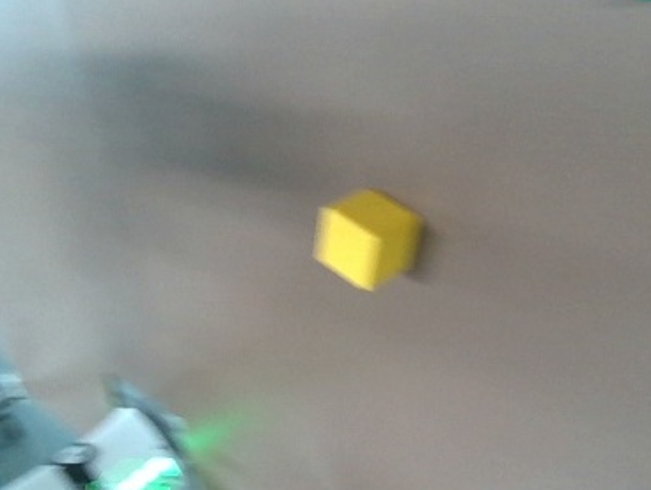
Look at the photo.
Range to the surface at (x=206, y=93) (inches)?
~24.7 inches
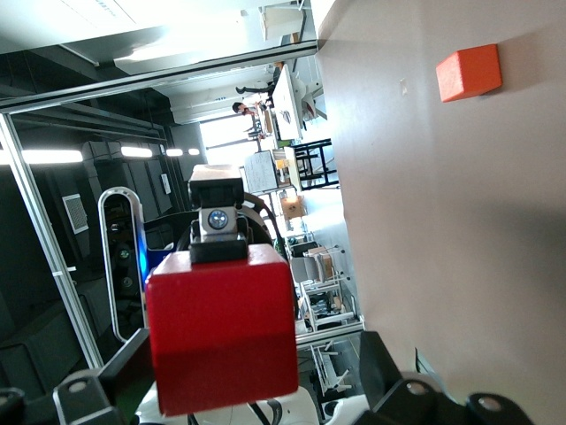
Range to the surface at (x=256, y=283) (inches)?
~5.0 inches
